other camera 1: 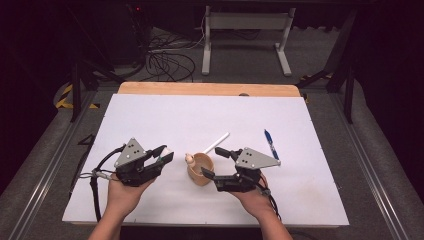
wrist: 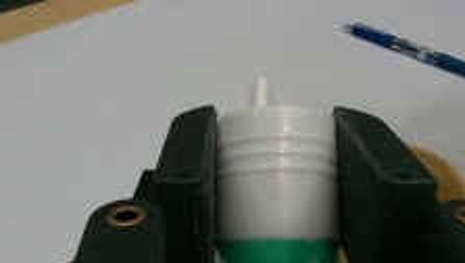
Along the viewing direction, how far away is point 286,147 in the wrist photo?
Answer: 0.09 m
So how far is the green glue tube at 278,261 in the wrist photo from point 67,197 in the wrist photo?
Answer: 0.23 m
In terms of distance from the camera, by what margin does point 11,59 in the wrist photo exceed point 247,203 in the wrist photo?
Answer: 0.32 m
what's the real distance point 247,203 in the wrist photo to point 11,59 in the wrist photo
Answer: 0.38 m
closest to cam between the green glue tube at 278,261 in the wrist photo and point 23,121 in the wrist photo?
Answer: the green glue tube at 278,261 in the wrist photo
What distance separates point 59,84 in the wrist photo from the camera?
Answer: 0.38 m
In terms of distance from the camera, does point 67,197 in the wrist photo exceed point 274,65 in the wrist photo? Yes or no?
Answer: no
